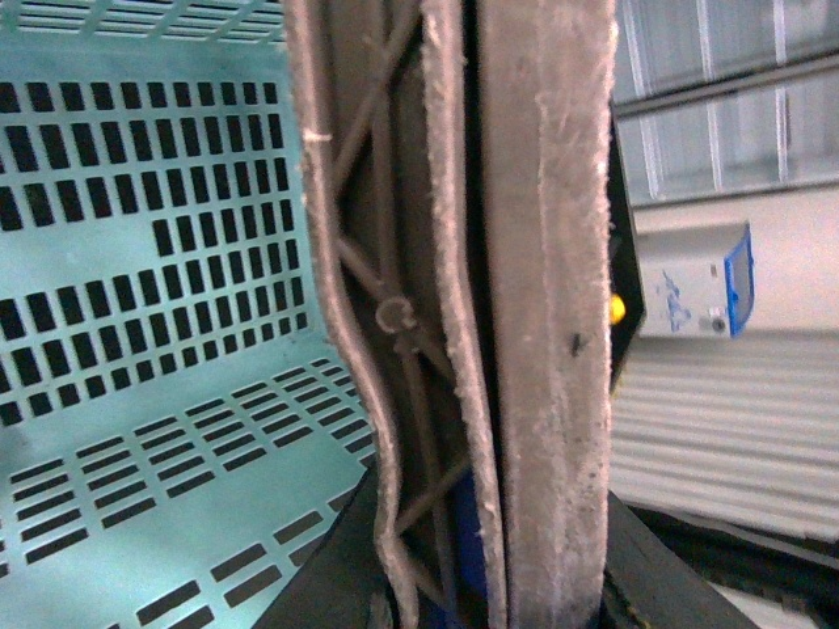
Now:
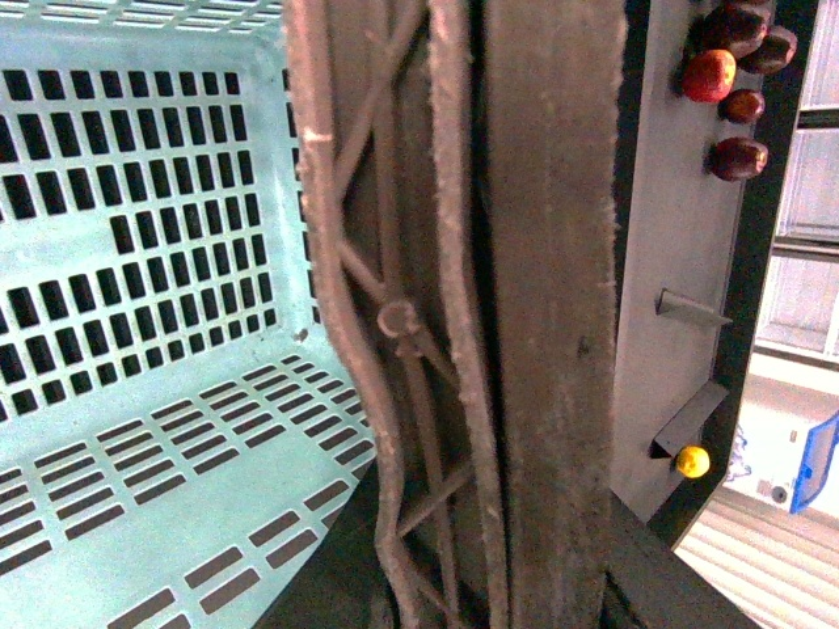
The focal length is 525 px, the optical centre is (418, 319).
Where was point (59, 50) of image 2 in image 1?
out of view
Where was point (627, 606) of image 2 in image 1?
on the gripper
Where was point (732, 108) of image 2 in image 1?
out of view
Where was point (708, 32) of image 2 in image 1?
out of view
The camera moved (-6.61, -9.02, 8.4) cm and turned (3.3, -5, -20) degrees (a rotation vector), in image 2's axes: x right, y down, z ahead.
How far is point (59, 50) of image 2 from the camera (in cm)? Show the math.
Match in image 1: out of view, so can't triangulate
Depth by eye: about 24.4 cm
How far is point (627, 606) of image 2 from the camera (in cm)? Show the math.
Match in image 1: it moves with the camera, so can't triangulate
Depth by eye: about 6.2 cm
